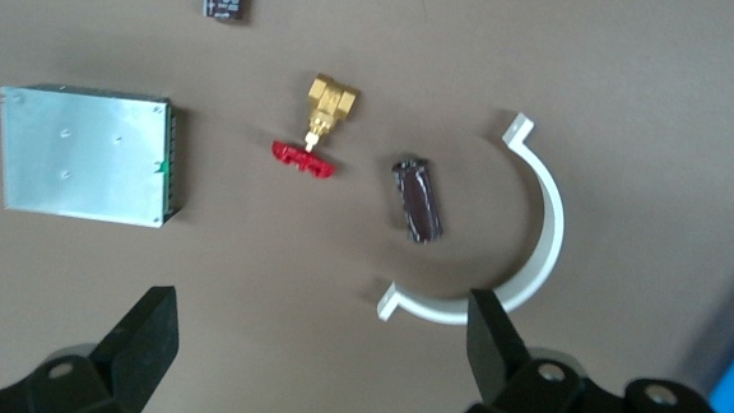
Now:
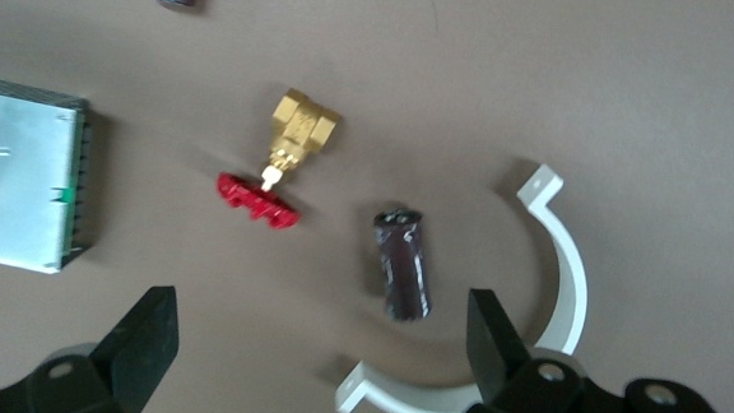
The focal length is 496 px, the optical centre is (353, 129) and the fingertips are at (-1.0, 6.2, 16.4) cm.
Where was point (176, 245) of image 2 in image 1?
[244, 201]
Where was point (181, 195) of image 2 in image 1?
[245, 163]
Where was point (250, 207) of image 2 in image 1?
[297, 167]
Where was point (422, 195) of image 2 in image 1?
[428, 145]
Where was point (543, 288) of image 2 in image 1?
[531, 210]
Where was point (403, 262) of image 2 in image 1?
[416, 196]
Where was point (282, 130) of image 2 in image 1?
[316, 105]
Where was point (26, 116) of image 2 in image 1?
[131, 112]
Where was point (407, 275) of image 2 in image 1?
[420, 206]
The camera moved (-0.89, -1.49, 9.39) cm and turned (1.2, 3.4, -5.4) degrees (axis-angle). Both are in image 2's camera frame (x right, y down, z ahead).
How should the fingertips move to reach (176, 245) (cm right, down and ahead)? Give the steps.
Same point in image 1: (244, 201)
Lens distortion: small
Corrected for the turn = (244, 201) rotated by (-1.2, -3.4, 5.4) degrees = (205, 201)
Parallax in y = 201 − 245 = -44 px
Pixels from centre = 201 − 129 = 72 px
Depth = (focal length × move down − pixels from centre × move ahead) / parallax = (496 × (-1.49) − 72 × 9.39) / (-44) = (-739.04 − 676.08) / (-44) = -1415.12 / (-44) = 32.2 cm
Right of the camera = (x − centre x) × depth / focal length = (176 − 353) × 32.2 / 496 = -11.5 cm
Down from the camera = (y − centre y) × depth / focal length = (245 − 129) × 32.2 / 496 = 7.5 cm
Offset = (right, down, depth) − fingertips = (-11.5, 7.5, 32.2) − (-1.0, 6.2, 16.4) = (-10.5, 1.3, 15.8) cm
If I closed now, would that point be between the fingertips? no
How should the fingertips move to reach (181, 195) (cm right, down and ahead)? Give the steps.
Same point in image 1: (245, 163)
Lens distortion: small
Corrected for the turn = (245, 163) rotated by (-1.2, -3.4, 5.4) degrees = (210, 162)
Parallax in y = 162 − 195 = -33 px
Pixels from centre = 162 − 129 = 33 px
Depth = (focal length × move down − pixels from centre × move ahead) / parallax = (496 × (-1.49) − 33 × 9.39) / (-33) = (-739.04 − 309.87) / (-33) = -1048.91 / (-33) = 31.8 cm
Right of the camera = (x − centre x) × depth / focal length = (181 − 353) × 31.8 / 496 = -11.0 cm
Down from the camera = (y − centre y) × depth / focal length = (195 − 129) × 31.8 / 496 = 4.2 cm
Offset = (right, down, depth) − fingertips = (-11.0, 4.2, 31.8) − (-1.0, 6.2, 16.4) = (-10.0, -2.0, 15.4) cm
If I closed now, would that point be between the fingertips? no
